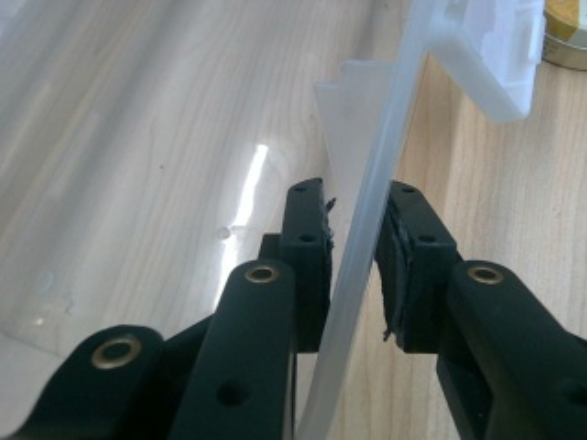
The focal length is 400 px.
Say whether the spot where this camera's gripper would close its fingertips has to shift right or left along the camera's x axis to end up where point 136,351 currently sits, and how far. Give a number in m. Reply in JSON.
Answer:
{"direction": "left", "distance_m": 0.042}

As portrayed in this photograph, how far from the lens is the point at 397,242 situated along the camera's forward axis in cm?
8.6

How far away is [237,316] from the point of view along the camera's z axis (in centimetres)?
6.7

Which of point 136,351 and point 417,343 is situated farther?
point 417,343

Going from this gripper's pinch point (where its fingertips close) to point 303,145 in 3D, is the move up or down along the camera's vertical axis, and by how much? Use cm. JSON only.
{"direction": "up", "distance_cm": 3.9}

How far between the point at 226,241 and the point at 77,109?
0.125 metres

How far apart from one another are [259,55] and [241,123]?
0.145ft

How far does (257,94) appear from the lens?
212 millimetres

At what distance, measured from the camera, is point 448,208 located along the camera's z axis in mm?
170

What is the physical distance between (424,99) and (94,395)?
0.185 m

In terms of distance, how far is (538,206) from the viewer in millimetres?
163

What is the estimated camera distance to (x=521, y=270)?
0.508 ft

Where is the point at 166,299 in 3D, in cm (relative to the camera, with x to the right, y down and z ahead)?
(-5.6, 3.5, 18.1)

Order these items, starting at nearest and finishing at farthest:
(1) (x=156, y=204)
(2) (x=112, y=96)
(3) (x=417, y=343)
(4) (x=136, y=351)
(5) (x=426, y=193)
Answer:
1. (4) (x=136, y=351)
2. (3) (x=417, y=343)
3. (5) (x=426, y=193)
4. (1) (x=156, y=204)
5. (2) (x=112, y=96)

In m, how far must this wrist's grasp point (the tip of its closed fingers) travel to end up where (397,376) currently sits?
0.074

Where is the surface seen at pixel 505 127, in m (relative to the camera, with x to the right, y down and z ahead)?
(0.099, -0.043, 0.178)

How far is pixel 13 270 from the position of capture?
0.202m

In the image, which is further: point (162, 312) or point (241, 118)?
point (241, 118)

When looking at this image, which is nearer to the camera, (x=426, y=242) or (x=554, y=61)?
(x=426, y=242)

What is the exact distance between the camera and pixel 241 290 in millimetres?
73

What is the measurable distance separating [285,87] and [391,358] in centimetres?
14.3

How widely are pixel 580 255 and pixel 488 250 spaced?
3.6 cm

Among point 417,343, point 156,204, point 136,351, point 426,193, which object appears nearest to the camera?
point 136,351

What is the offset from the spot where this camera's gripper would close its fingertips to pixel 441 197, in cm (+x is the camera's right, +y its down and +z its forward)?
(4.8, -1.2, 6.2)

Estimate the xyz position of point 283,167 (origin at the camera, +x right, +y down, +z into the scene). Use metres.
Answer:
(-0.004, -0.025, 0.194)

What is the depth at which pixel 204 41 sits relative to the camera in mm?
233

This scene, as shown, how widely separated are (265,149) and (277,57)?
0.188 feet
